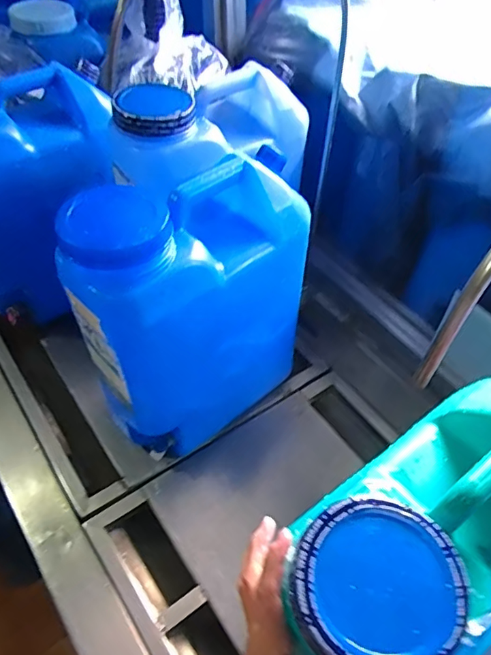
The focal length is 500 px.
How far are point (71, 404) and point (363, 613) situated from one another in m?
0.75

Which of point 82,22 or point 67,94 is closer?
point 67,94

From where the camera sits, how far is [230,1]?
1.02 m

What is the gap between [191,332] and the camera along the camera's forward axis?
2.006 ft

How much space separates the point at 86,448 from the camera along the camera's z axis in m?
0.88

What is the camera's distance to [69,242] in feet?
1.76

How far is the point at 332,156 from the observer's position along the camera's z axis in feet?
3.30

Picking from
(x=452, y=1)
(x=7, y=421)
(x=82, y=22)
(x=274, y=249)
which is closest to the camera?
(x=274, y=249)

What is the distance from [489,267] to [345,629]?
0.24 meters

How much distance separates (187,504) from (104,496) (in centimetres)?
13.8

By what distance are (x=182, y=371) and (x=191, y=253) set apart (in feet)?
0.51

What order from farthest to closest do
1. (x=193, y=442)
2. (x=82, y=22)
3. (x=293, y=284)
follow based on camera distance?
1. (x=82, y=22)
2. (x=193, y=442)
3. (x=293, y=284)

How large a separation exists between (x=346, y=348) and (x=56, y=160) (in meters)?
0.62

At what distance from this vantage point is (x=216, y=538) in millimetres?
757

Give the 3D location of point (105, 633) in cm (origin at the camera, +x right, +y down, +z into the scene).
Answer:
(-20.0, 43.9, 67.8)

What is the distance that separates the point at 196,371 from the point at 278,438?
0.27 m

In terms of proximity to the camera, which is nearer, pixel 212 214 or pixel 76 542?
pixel 212 214

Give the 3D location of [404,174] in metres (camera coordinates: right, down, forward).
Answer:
(0.271, -0.256, 0.867)

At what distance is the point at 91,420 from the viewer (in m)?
0.91

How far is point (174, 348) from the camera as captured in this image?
2.022 feet

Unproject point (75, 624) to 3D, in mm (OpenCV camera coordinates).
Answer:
(-243, 427, 680)

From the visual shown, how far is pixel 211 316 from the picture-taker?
619mm

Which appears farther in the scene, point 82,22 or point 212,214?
point 82,22
